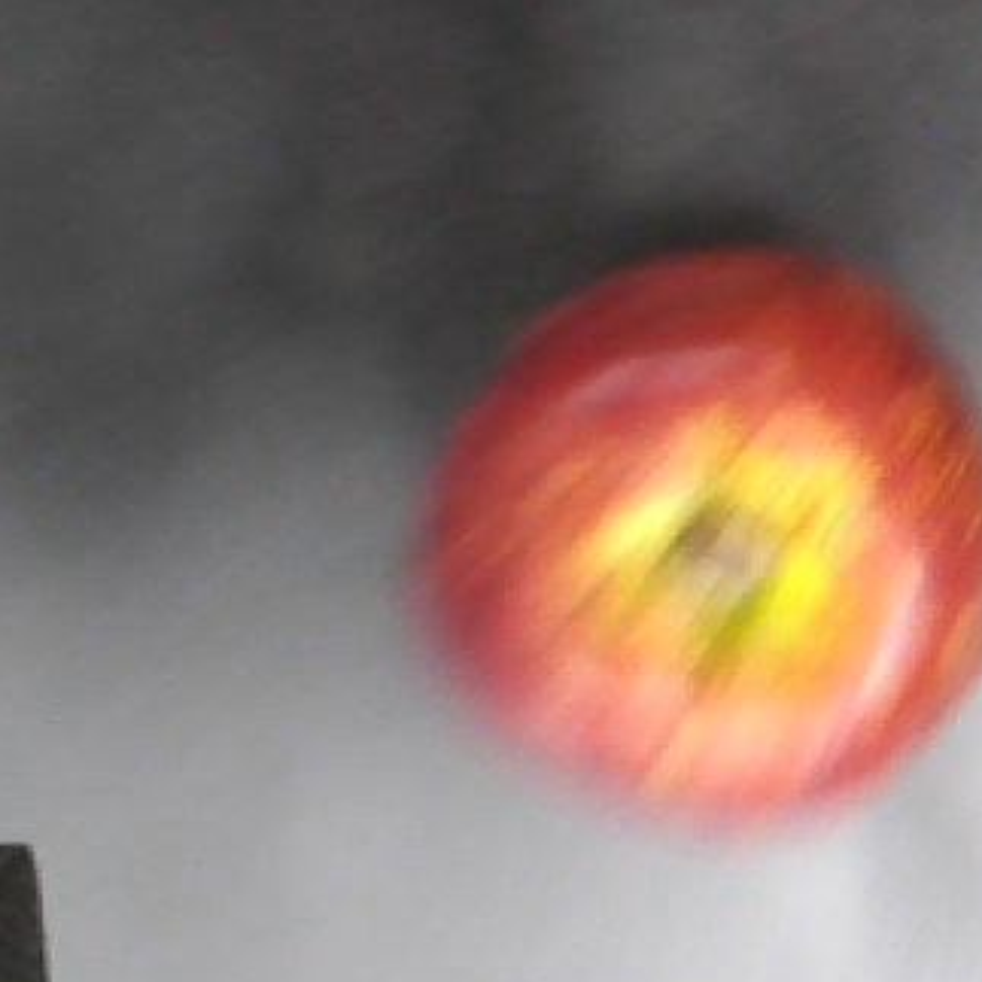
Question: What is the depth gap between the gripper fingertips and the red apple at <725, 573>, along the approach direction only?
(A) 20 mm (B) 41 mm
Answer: B

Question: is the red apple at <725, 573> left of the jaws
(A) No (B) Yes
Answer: A

